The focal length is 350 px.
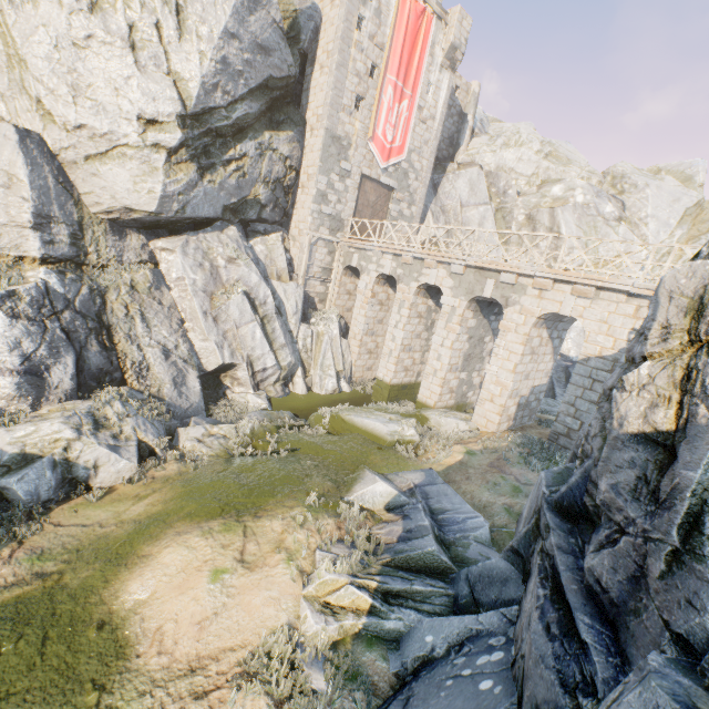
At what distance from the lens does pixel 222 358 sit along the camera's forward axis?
15.7 metres

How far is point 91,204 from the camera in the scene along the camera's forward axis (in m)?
14.1

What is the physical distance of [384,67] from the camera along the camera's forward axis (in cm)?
1986

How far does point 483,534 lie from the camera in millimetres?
8586

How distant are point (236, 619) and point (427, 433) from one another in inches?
388

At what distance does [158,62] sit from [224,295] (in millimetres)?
9002

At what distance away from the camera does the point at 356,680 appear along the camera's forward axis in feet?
18.3

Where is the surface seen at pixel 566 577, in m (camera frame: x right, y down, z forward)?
(2.61, 2.75, 4.36)

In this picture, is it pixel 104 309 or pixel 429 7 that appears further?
pixel 429 7

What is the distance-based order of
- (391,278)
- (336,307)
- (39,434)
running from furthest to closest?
(336,307) → (391,278) → (39,434)

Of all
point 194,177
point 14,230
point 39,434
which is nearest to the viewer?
point 39,434

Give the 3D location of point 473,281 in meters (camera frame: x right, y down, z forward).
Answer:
(5.12, -3.12, 15.23)

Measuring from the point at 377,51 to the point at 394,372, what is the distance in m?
17.6

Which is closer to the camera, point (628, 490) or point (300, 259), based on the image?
point (628, 490)

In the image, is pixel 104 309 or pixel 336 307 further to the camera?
pixel 336 307

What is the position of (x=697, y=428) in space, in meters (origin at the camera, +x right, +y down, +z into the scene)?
(3.25, 0.70, 3.36)

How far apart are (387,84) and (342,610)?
2439 cm

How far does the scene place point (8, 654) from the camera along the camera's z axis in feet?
18.6

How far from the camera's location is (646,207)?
27.2 m

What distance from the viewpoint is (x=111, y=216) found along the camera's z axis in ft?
47.5

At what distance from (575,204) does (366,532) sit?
100 feet

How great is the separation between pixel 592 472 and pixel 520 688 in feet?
9.90

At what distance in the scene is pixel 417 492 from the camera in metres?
9.96
